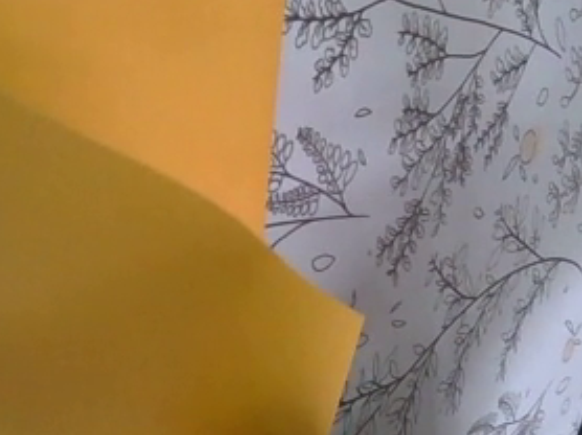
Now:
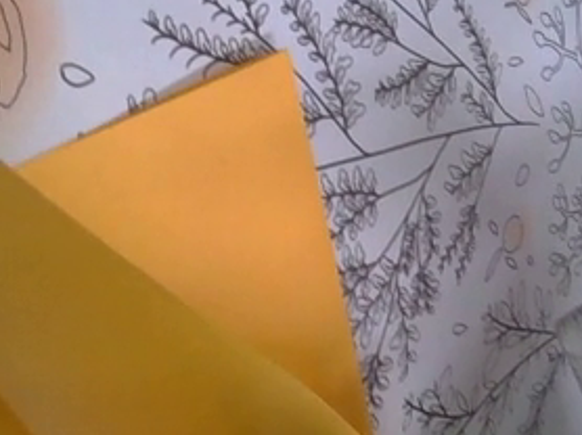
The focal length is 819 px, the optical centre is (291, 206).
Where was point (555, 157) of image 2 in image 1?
[567, 95]
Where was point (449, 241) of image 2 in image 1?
[485, 126]
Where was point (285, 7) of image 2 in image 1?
out of view
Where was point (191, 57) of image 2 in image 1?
out of view
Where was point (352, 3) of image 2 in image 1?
out of view
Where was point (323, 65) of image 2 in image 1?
out of view
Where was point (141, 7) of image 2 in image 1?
out of view
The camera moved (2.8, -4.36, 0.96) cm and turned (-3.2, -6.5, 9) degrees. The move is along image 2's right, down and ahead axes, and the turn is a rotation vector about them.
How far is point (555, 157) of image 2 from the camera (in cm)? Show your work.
In image 1: (567, 95)
Lens distortion: small
Without the rotation = (567, 95) rotated by (3.2, 6.5, -9) degrees = (652, -10)
Disparity in y = -10 − 157 = -167 px
Pixels from centre = -10 − 206 = -216 px
Depth = (focal length × move down − pixels from centre × move ahead) ÷ disparity = (819 × (-4.36) − (-216) × 0.96) ÷ (-167) = (-3570.84 − (-207.36)) ÷ (-167) = -3363.48 ÷ (-167) = 20.1 cm
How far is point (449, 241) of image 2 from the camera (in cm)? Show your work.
In image 1: (485, 126)
Lens distortion: small
Without the rotation = (485, 126) rotated by (3.2, 6.5, -9) degrees = (569, 38)
Disparity in y = 38 − 241 = -203 px
Pixels from centre = 38 − 206 = -168 px
Depth = (focal length × move down − pixels from centre × move ahead) ÷ disparity = (819 × (-4.36) − (-168) × 0.96) ÷ (-203) = (-3570.84 − (-161.28)) ÷ (-203) = -3409.56 ÷ (-203) = 16.8 cm
